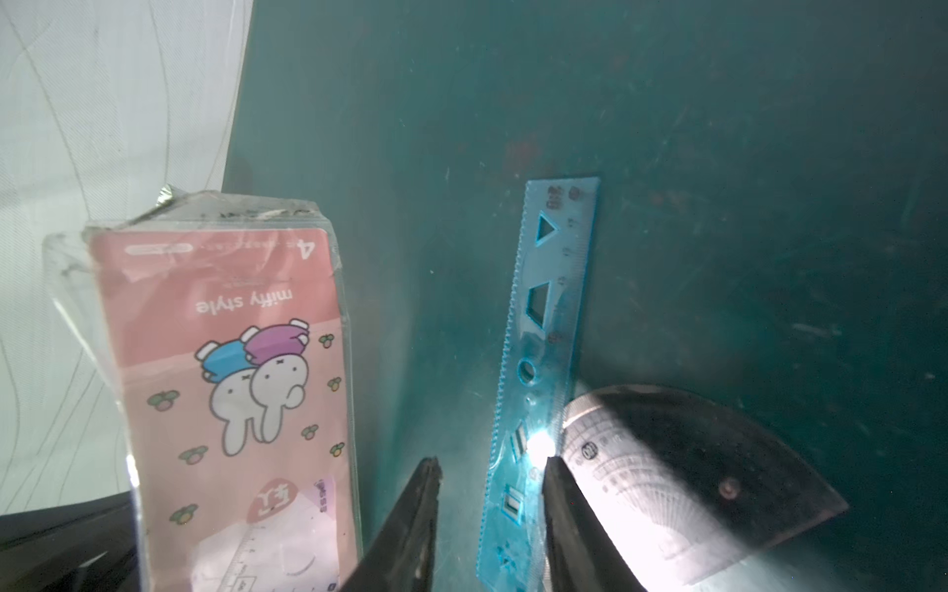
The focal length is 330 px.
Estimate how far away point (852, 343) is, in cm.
8.2
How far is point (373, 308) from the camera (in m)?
0.21
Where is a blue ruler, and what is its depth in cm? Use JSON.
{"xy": [534, 387], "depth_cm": 13.5}
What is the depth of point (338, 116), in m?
0.24
